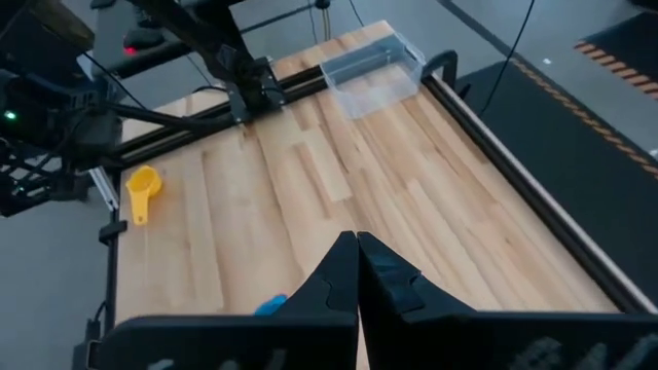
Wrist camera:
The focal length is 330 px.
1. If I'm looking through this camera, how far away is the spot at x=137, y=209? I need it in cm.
roughly 67.7 centimetres
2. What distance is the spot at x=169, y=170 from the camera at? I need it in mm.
roughly 756 millimetres
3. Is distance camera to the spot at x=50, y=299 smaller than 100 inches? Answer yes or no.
yes
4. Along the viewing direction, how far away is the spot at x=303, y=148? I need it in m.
roughly 0.715 metres
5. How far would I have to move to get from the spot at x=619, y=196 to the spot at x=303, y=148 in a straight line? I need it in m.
roughly 1.507 metres
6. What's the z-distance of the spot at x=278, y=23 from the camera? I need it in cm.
roughly 279.1 centimetres
